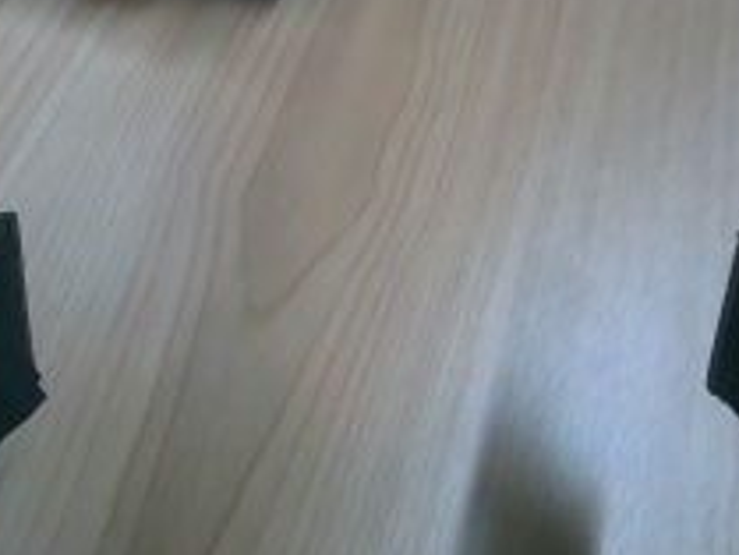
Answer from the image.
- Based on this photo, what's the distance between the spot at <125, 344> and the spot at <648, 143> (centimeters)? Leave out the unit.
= 10.8
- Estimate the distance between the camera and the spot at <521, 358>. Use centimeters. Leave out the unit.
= 13.4
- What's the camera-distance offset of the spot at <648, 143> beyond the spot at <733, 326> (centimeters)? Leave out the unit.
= 6.2
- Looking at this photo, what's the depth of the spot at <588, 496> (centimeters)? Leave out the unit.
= 12.6
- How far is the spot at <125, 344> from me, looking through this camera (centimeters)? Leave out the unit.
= 12.7
